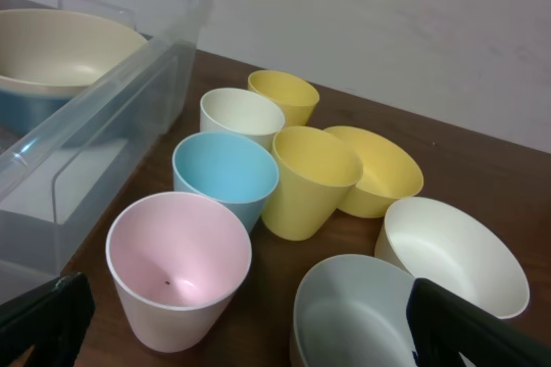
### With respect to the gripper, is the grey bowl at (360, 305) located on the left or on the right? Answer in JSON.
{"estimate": "right"}

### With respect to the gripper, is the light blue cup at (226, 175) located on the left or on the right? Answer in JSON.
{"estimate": "left"}

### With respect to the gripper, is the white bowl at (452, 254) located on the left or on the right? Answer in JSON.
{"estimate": "right"}

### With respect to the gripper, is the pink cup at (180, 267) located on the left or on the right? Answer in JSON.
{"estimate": "left"}

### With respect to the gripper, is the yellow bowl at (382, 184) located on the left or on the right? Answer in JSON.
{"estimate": "right"}

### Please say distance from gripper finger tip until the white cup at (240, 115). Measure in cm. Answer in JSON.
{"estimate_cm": 25.5}

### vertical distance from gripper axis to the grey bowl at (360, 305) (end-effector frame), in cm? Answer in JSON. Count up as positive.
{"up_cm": -12.7}

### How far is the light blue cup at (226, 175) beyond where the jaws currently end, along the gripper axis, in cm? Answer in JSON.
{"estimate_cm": 18.3}

